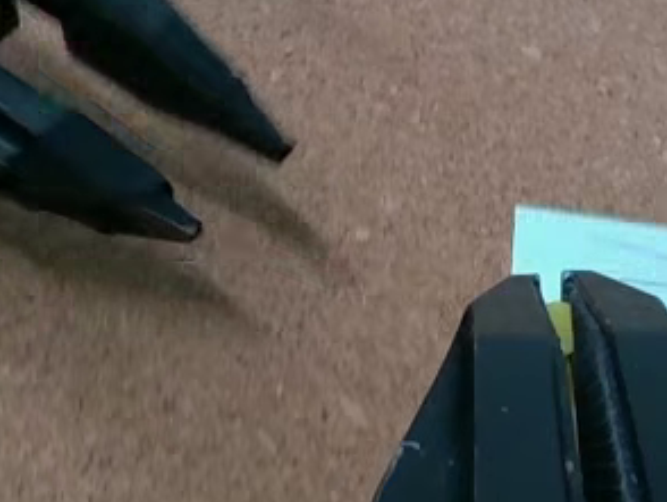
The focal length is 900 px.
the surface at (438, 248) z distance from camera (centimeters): 20.3
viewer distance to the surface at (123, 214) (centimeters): 17.6
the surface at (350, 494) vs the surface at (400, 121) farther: surface at (400, 121)
